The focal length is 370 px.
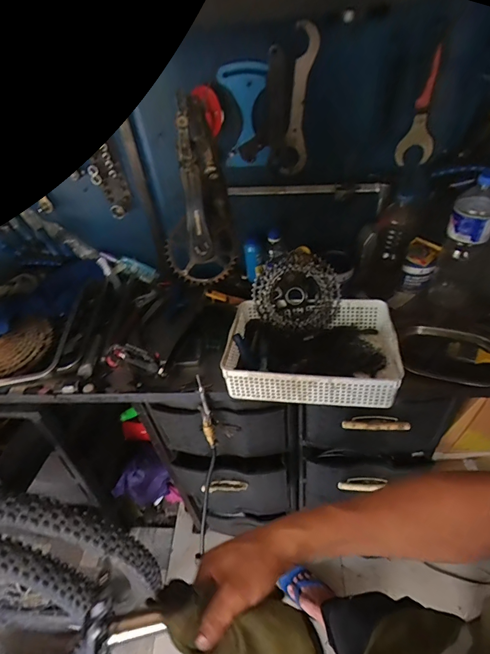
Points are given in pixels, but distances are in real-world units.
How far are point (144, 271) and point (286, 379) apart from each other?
0.58 metres

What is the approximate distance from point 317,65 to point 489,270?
23.16 inches

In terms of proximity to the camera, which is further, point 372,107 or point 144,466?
point 144,466

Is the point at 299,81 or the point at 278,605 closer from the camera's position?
the point at 278,605

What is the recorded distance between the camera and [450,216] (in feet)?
2.61

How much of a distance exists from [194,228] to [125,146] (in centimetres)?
31.4

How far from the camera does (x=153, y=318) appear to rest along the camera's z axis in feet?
3.20

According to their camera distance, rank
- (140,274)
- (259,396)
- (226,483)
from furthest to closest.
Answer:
1. (140,274)
2. (226,483)
3. (259,396)

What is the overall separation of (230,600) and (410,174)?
0.88 m

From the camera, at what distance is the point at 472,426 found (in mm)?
869

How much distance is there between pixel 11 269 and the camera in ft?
3.33

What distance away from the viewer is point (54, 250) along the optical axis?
3.082 ft

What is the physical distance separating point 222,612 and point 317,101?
90.6 centimetres

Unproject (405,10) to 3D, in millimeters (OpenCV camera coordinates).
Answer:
(291, -571, 666)

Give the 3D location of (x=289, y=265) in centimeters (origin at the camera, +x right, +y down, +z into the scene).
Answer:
(9.8, -13.6, 81.9)

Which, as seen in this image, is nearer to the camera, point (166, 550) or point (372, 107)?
point (372, 107)

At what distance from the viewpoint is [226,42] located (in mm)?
686

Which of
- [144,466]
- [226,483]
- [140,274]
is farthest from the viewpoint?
[144,466]

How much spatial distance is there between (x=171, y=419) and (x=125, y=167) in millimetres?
599

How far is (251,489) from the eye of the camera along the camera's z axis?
1.00 meters

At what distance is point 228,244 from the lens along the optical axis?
28.22 inches

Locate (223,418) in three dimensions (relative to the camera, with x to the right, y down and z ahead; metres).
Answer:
(-0.048, 0.203, 0.819)

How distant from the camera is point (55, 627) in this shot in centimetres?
108.9
